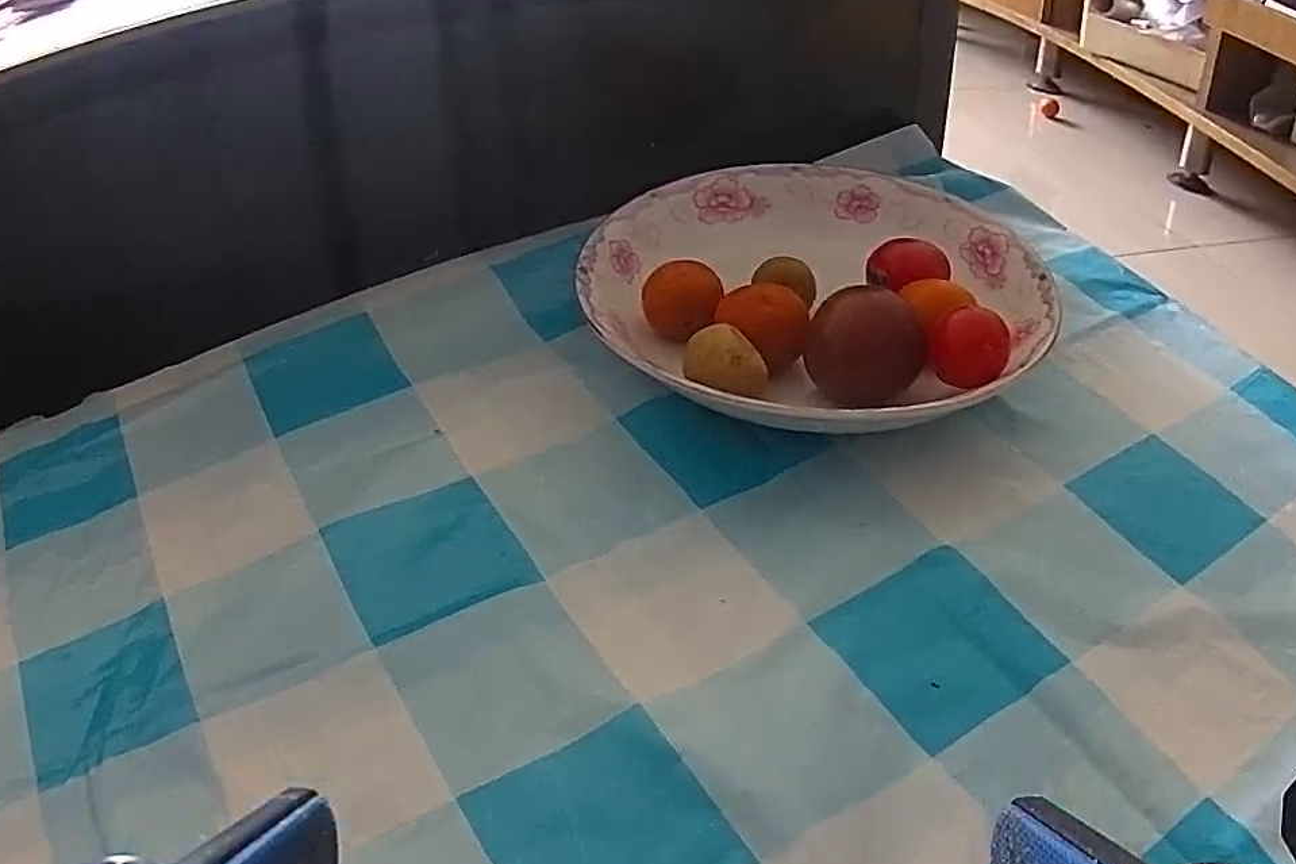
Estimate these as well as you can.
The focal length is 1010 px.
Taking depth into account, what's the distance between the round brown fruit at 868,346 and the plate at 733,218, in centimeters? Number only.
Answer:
12.6
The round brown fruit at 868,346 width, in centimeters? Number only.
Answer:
4.1
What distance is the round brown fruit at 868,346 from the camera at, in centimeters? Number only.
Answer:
32.1
